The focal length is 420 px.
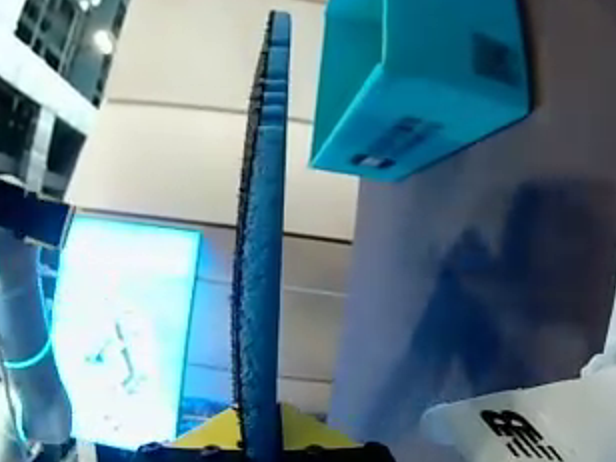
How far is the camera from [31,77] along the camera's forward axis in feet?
13.645

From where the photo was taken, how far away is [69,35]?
5250mm

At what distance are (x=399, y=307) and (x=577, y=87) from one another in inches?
15.65

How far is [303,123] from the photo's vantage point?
216.7 centimetres

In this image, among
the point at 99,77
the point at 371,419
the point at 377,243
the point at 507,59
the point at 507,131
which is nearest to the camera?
the point at 507,59

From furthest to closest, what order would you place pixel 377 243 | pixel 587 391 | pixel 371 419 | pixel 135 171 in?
pixel 135 171 → pixel 377 243 → pixel 371 419 → pixel 587 391

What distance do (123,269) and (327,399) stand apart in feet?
3.963

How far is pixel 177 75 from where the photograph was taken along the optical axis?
2.084m

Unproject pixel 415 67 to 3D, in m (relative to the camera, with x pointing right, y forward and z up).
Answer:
(0.085, 0.302, 0.127)

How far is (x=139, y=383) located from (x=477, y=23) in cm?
179.6

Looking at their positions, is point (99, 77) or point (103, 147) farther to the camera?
point (99, 77)

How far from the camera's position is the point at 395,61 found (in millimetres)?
299

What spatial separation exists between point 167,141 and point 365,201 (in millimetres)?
1451

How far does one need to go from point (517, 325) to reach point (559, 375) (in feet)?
0.228

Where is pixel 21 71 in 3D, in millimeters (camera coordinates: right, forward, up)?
(-3398, 3961, 2006)

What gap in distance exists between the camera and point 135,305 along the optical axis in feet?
5.480

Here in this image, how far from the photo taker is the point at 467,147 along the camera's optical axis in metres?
0.437

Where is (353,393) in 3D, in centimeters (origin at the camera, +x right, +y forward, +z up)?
(8.7, 72.6, -29.4)

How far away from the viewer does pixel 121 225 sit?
1697 millimetres

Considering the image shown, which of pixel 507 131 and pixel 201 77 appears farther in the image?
pixel 201 77

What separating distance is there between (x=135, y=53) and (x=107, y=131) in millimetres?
503

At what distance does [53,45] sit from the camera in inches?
196.12

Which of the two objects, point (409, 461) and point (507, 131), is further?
point (409, 461)
